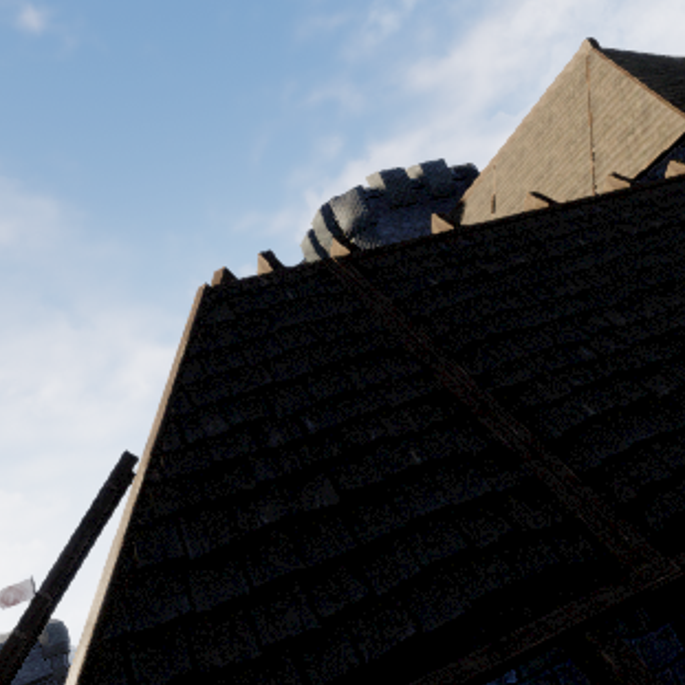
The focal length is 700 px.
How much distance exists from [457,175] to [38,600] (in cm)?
3000

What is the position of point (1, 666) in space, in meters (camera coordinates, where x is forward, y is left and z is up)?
(5.91, 2.79, -2.53)

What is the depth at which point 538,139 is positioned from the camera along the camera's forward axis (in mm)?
23403

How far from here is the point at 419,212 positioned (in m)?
31.6

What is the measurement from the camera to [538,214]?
7869 millimetres

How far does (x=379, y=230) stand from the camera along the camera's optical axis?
30.6 meters

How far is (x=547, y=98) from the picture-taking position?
77.0 ft

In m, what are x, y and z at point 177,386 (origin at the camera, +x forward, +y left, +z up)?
(5.27, 1.26, -0.27)

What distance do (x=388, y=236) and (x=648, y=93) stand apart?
14273 millimetres

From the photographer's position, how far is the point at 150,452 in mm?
4699

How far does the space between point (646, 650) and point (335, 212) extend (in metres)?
27.5

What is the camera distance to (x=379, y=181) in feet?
103

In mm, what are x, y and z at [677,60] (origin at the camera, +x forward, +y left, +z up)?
(20188, -9482, 8305)

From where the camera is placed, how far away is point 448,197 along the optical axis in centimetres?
3244

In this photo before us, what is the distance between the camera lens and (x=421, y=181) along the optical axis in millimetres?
32268
